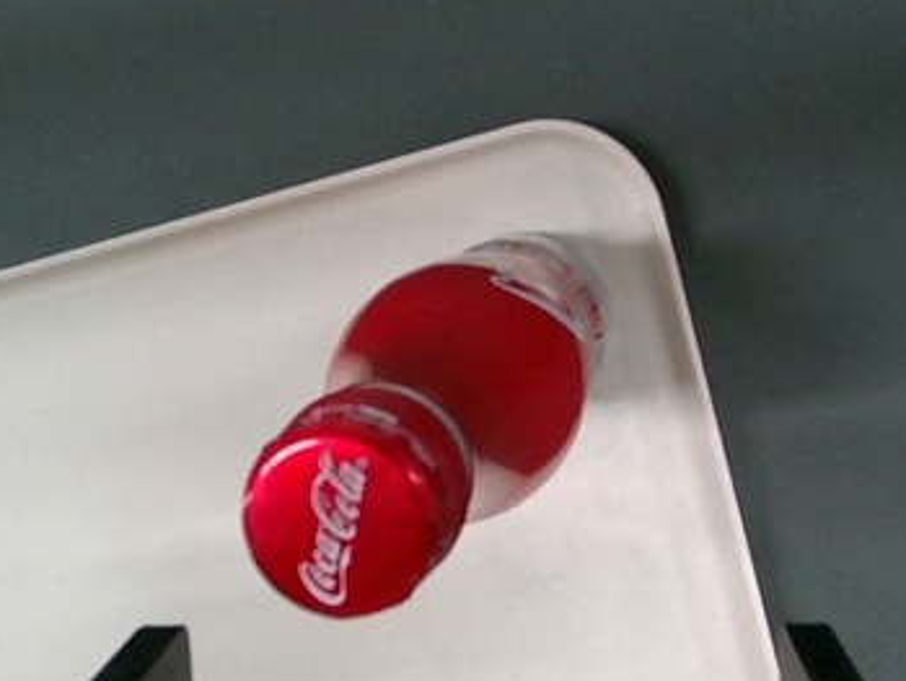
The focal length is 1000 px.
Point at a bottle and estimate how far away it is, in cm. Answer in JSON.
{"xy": [407, 462], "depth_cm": 14.0}
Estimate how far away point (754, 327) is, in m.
0.30
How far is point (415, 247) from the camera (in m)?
0.31
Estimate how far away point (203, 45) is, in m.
0.31
